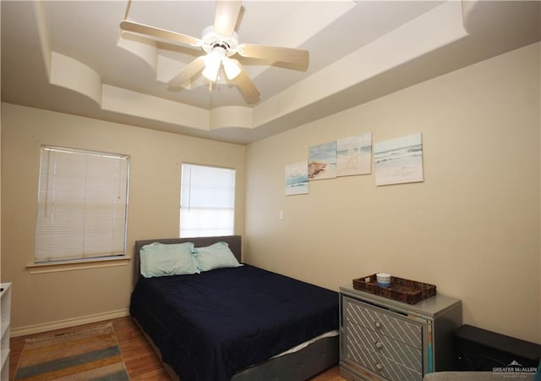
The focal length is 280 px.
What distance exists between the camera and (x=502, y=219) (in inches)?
73.0

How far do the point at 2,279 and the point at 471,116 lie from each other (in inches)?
176

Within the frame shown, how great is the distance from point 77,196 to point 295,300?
2.71m

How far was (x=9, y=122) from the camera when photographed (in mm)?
2861

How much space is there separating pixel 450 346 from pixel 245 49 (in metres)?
2.41

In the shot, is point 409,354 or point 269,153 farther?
point 269,153

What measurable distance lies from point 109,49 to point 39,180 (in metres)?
1.69

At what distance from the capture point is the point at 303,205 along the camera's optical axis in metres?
3.39

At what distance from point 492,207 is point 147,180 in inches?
141

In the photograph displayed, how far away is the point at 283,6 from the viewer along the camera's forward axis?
217 cm

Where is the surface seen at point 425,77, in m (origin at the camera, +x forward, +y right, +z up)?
(2.23, 1.25, 0.91)

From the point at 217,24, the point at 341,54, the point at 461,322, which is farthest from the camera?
the point at 341,54

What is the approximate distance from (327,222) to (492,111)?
172 cm

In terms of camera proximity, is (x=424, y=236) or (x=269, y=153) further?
(x=269, y=153)

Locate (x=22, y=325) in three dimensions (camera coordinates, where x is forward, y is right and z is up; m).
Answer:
(2.85, -2.55, -1.39)

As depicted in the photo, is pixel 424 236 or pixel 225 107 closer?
pixel 424 236

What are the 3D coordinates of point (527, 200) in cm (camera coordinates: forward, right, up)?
(176, 163, -6)

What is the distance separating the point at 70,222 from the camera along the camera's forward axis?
3.15 meters

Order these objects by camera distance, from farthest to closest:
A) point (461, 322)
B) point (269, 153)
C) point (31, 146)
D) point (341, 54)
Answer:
point (269, 153)
point (31, 146)
point (341, 54)
point (461, 322)

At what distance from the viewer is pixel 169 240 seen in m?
3.68

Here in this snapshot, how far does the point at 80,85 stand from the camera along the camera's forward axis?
259 cm

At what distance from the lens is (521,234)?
178 centimetres

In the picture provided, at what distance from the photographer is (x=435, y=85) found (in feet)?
7.31
